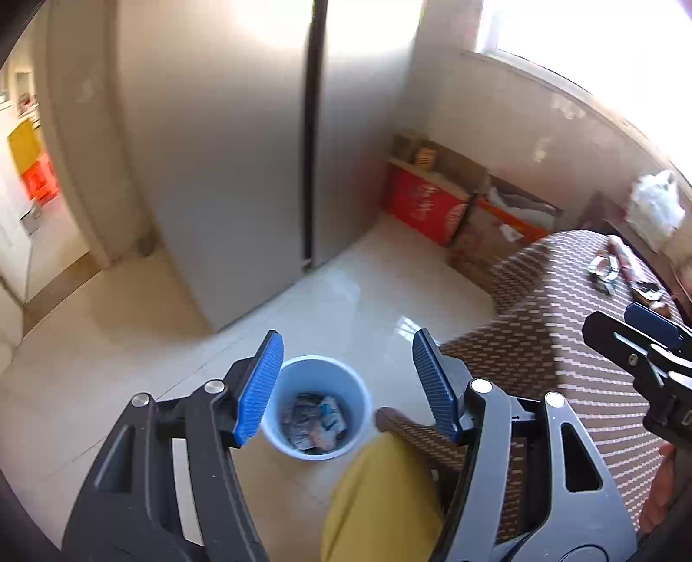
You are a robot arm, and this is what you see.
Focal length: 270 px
(1) distance from camera to the spot at (x=358, y=212)?
A) 225.5 cm
B) 109.4 cm
Solution: B) 109.4 cm
(2) distance from camera to the spot at (x=375, y=223)?
A) 77.1 cm
B) 128.1 cm
Solution: B) 128.1 cm
(3) distance from camera to the spot at (x=242, y=76)?
A) 8.2 cm
B) 38.6 cm
C) 17.8 cm
Solution: B) 38.6 cm
